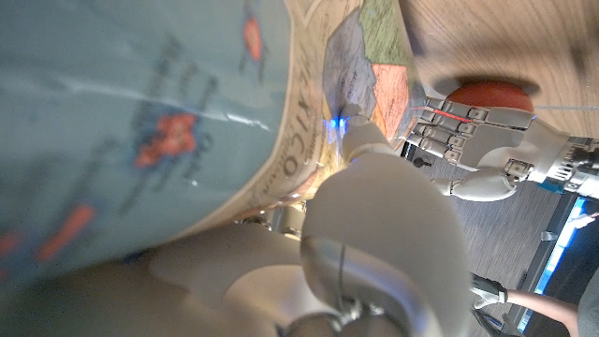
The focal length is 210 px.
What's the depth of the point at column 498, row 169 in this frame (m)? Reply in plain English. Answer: The point at column 498, row 169 appears at a camera distance of 0.288 m.
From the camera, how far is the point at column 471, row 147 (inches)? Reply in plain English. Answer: The camera is separated from the point at column 471, row 147 by 12.4 in.
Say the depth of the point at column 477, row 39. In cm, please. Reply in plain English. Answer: Along the camera's viewing axis, the point at column 477, row 39 is 28.4 cm out.
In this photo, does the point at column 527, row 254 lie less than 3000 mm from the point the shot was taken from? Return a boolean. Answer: true
